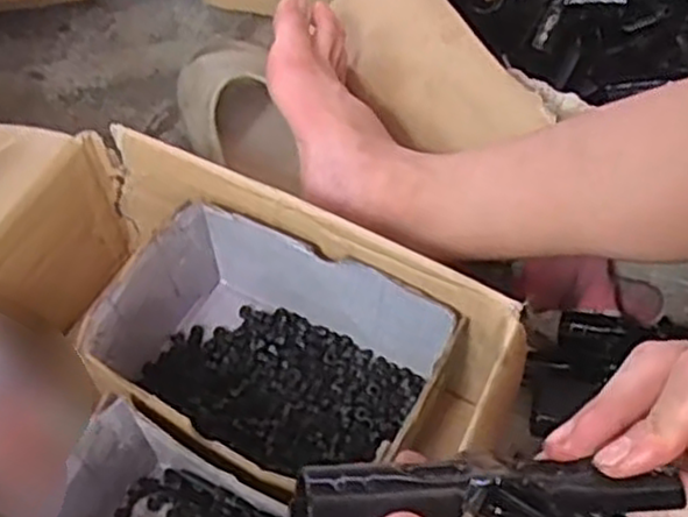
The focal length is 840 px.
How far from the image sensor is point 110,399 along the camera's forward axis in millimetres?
507

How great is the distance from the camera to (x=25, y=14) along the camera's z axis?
0.879 m

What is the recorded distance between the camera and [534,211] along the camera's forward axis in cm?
55.7

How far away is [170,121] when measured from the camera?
0.781 meters

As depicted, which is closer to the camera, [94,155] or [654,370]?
[654,370]

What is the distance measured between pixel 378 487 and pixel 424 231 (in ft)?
1.096

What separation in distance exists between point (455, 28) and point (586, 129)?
0.560 ft

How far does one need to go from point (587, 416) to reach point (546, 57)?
0.483 m

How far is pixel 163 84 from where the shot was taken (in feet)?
2.730

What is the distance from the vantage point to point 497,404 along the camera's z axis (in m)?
0.476

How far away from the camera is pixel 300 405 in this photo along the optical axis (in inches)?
23.56

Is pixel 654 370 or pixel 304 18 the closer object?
pixel 654 370

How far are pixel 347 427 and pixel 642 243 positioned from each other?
0.230 meters

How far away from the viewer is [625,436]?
0.935 feet

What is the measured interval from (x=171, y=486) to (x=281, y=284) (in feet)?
0.530

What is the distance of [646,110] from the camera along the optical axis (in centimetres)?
52.5

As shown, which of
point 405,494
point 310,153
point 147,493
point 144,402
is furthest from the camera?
point 310,153

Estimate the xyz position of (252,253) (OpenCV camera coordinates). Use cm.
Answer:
(-6.6, -0.4, 60.6)

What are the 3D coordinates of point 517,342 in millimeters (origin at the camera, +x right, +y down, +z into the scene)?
(102, 50, 494)

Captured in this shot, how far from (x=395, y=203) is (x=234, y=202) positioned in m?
0.113

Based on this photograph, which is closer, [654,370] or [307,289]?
[654,370]

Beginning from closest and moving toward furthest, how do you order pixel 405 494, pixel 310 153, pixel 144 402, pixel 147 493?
pixel 405 494, pixel 144 402, pixel 147 493, pixel 310 153

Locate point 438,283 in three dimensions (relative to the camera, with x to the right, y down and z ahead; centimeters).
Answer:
(5.9, 1.6, 53.0)
